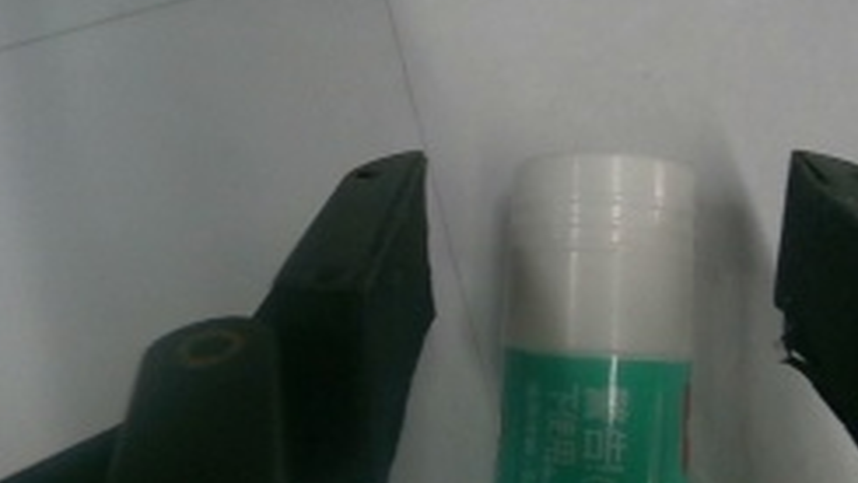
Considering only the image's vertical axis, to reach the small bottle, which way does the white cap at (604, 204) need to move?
Down
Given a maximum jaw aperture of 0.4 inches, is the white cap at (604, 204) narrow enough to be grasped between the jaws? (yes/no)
No
